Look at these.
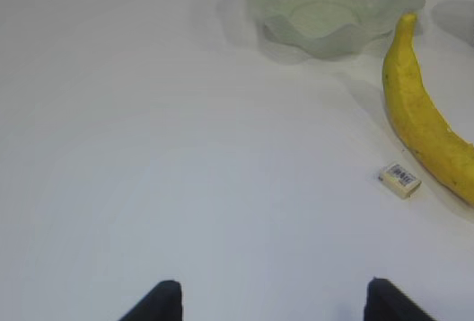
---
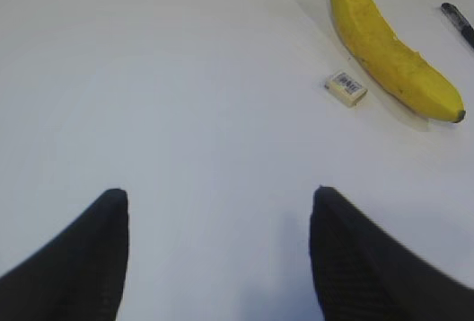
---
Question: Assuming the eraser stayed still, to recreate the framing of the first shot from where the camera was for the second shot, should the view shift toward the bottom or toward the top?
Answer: Toward the top.

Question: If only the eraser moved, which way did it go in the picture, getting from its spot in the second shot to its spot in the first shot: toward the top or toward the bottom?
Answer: Toward the bottom.

